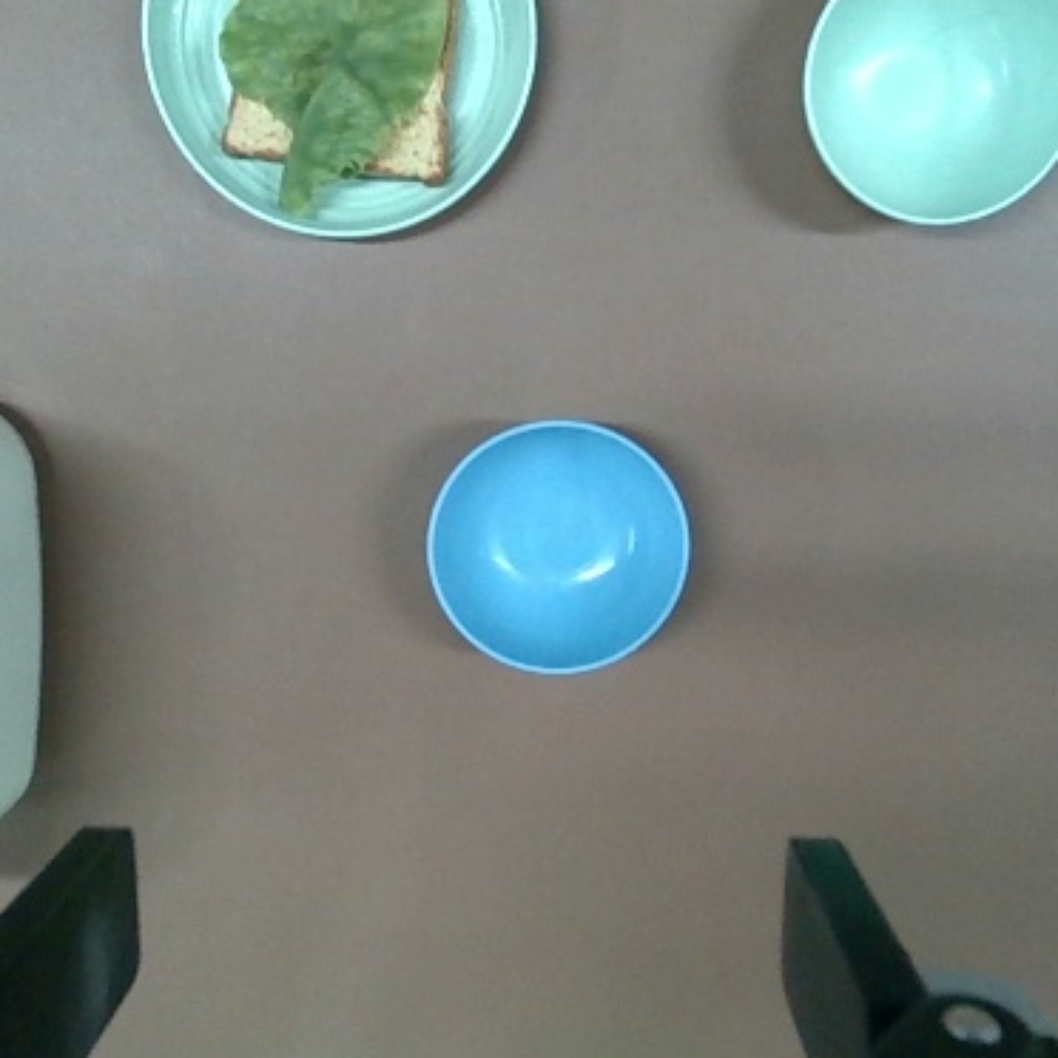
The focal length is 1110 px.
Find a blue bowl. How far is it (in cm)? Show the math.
Position in the image: (558, 527)
Opposite edges: (428, 547), (689, 547)
Span in the image = 689 - 428 = 261 px
Physical span: about 13.8 cm
Distance = focal length * physical span / span in the image = 1110 * 13.8 / 261 = 58.7 cm
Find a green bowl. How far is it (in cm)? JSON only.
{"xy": [942, 78], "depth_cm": 56.6}
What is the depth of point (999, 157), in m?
0.555
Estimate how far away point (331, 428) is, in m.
0.616
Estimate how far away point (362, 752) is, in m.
0.652
